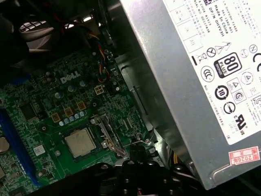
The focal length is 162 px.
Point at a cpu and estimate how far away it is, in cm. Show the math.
Position in the image: (80, 142)
Edge pixels: (74, 131), (86, 154)
Span in pixels = sqrt((86 - 74)**2 + (154 - 131)**2) = 26 px
Actual span ~ 3.4 cm
Distance from the camera = focal length * actual span / span in pixels = 162 * 3.4 / 26 = 21.2 cm
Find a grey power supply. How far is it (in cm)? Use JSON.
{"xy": [195, 81], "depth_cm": 7.5}
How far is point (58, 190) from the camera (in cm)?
8.2
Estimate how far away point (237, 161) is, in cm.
7.8
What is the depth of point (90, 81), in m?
0.214
